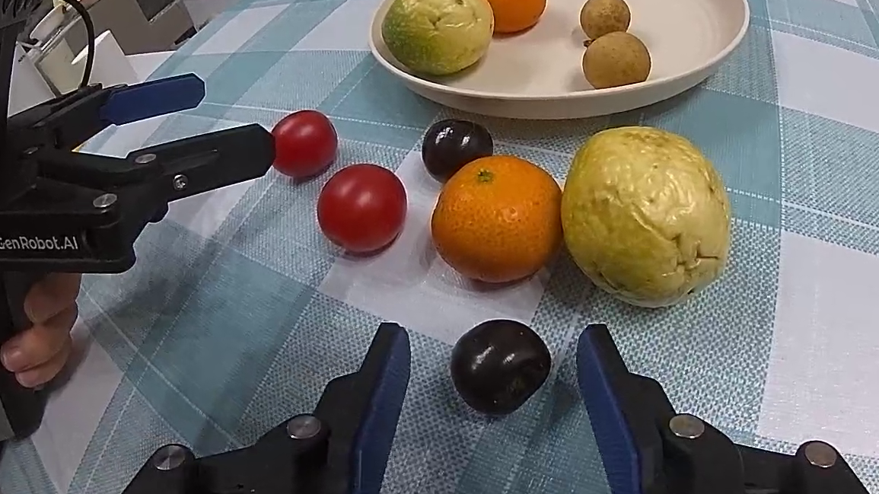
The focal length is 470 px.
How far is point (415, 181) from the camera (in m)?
0.195
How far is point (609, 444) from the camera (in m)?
0.080
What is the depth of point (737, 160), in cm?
17.4
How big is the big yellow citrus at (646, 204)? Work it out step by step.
Actual size ≈ 5.0 cm
Edges: (646, 126), (646, 307)
Apparent size = 307 - 126 = 181 px
